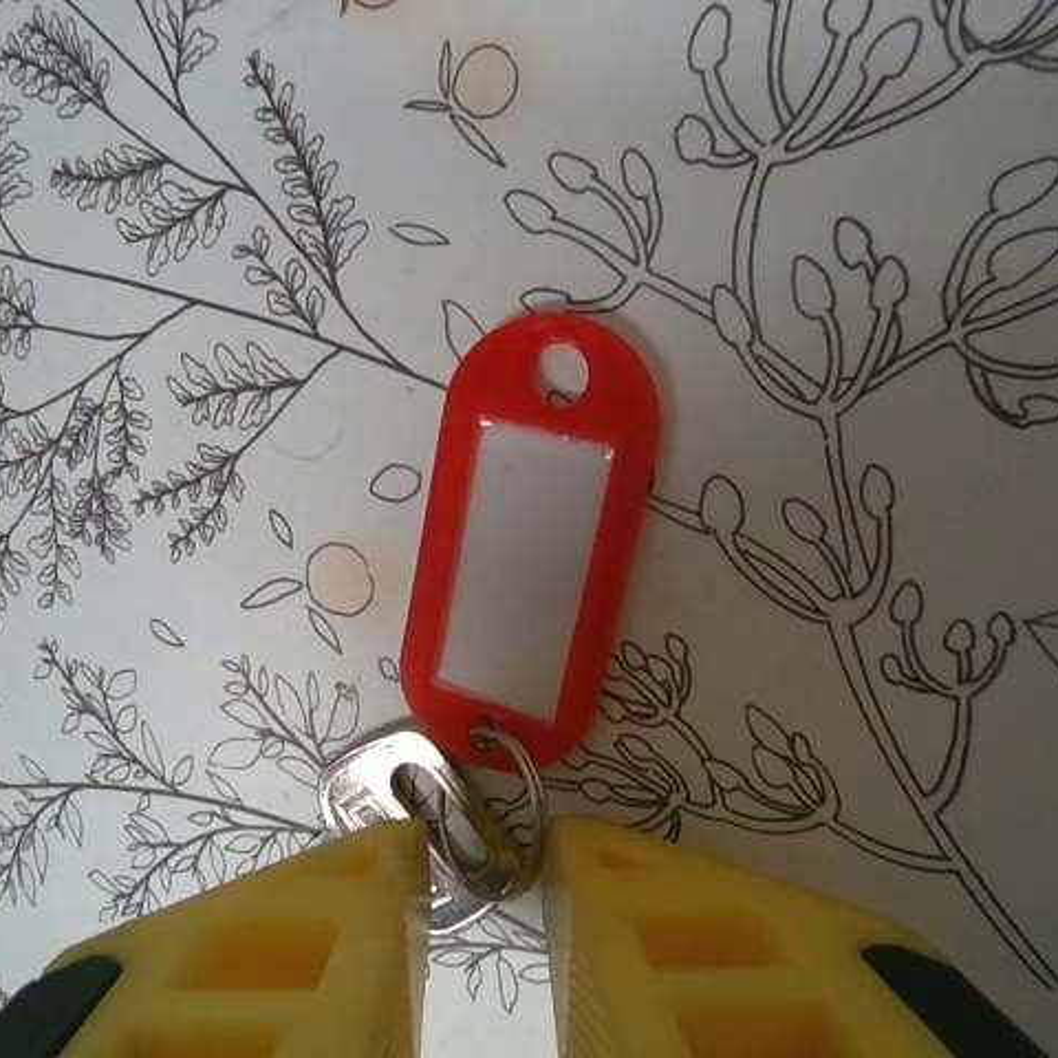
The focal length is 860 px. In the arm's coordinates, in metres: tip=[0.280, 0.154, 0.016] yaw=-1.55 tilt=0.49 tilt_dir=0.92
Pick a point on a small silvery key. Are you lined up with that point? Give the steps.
Small silvery key: at (389, 787)
Going straight down, the gripper lands at: (499, 839)
Offset right in the picture ~ -0.014 m
Offset up in the picture ~ 0.003 m
Picture right, in the arm's axes = (cos(yaw), sin(yaw)) = (cos(-1.55), sin(-1.55)) = (0.021, -1.000)
Picture up, in the arm's axes = (-sin(yaw), cos(yaw)) = (1.000, 0.021)
Move = offset right * picture right + offset up * picture up = -0.014 * (0.021, -1.000) + 0.003 * (1.000, 0.021) = (0.003, 0.014) m
Goal = tip + move = (0.280, 0.154) + (0.003, 0.014) = (0.283, 0.168) m
Length of the move = sqrt(0.003**2 + 0.014**2) = 0.014 m
Lined up (within 0.02 m)? 0.014 < 0.02, so yes
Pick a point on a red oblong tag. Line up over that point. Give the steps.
Red oblong tag: at (532, 541)
Going straight down, the gripper lands at: (499, 839)
Offset right in the picture ~ 0.005 m
Offset up in the picture ~ 0.034 m
Picture right, in the arm's axes = (cos(yaw), sin(yaw)) = (cos(-1.55), sin(-1.55)) = (0.021, -1.000)
Picture up, in the arm's axes = (-sin(yaw), cos(yaw)) = (1.000, 0.021)
Move = offset right * picture right + offset up * picture up = 0.005 * (0.021, -1.000) + 0.034 * (1.000, 0.021) = (0.034, -0.004) m
Goal = tip + move = (0.280, 0.154) + (0.034, -0.004) = (0.314, 0.150) m
Length of the move = sqrt(0.034**2 + (-0.004)**2) = 0.034 m
Lined up before moving (within 0.02 m)? 0.034 >= 0.02, so no
